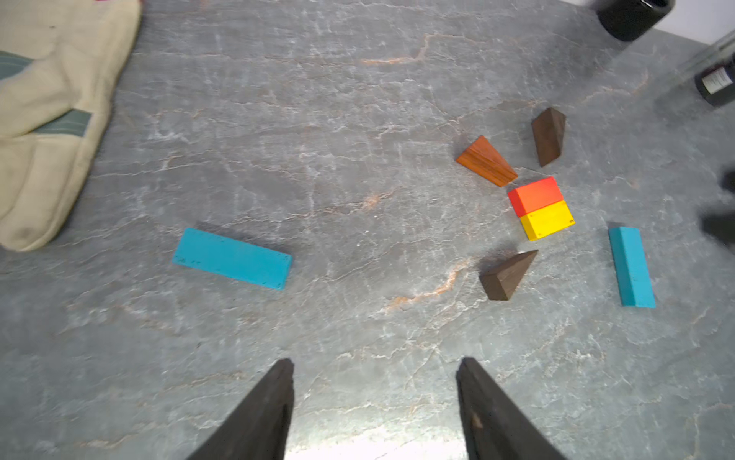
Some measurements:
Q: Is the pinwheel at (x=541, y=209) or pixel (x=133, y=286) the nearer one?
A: Pixel (x=133, y=286) is nearer.
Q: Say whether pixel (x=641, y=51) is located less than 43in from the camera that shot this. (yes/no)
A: Yes
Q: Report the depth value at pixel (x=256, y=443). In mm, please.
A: I'd estimate 69mm.
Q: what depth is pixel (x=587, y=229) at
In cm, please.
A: Roughly 33cm from the viewpoint.
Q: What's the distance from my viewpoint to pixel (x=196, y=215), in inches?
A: Approximately 9in.
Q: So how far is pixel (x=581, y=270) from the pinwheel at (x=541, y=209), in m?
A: 0.09m
